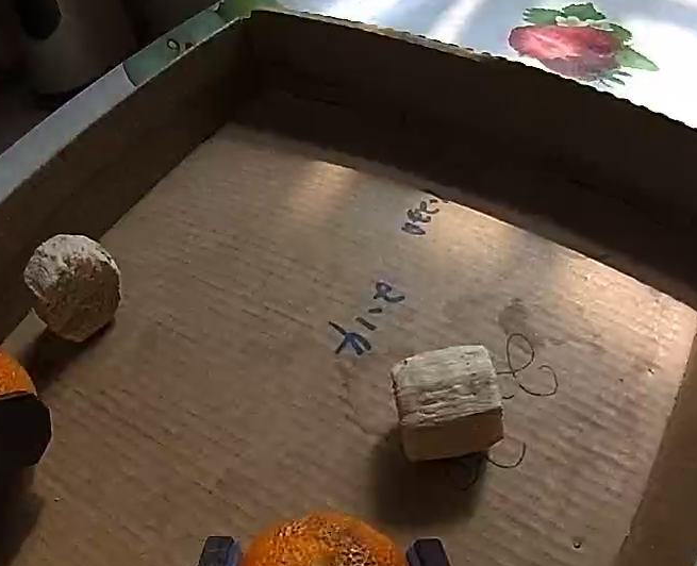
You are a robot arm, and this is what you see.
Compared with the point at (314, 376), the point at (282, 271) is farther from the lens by 2.6 cm.
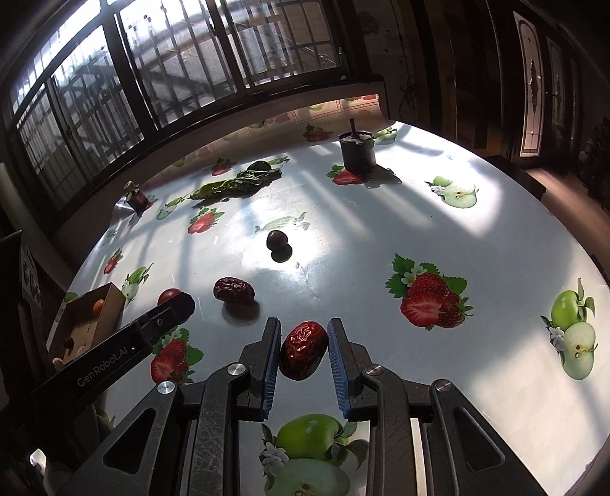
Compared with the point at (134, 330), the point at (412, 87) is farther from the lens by 87.9 cm.
